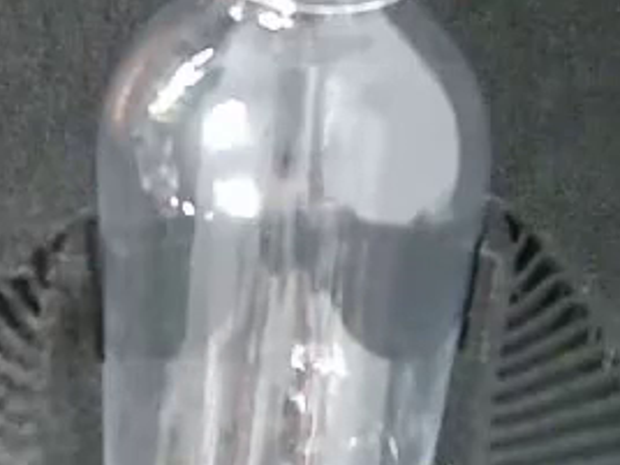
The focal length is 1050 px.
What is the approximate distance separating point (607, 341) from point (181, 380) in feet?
0.16

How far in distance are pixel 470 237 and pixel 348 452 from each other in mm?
29

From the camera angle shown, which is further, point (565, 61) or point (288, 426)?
point (565, 61)

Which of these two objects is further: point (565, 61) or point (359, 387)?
point (565, 61)

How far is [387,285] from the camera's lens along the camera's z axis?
12.0 cm

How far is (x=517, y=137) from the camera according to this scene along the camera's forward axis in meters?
0.22

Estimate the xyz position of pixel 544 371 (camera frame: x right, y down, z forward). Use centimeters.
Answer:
(2.3, 1.3, 10.6)

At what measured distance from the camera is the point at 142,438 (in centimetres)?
12.8

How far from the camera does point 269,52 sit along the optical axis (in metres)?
0.11

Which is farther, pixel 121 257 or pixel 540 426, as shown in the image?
pixel 121 257

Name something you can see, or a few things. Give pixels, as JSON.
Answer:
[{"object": "clear bottle", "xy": [299, 262]}]

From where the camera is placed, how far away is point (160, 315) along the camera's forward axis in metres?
0.12

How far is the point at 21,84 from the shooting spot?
21.6 cm

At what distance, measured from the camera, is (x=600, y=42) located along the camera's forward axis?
8.49 inches

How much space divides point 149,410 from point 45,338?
20mm

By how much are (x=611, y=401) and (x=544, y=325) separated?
0.01m

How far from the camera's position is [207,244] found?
0.379 ft

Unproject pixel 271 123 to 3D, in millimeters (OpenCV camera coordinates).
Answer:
(-4, -12, 112)
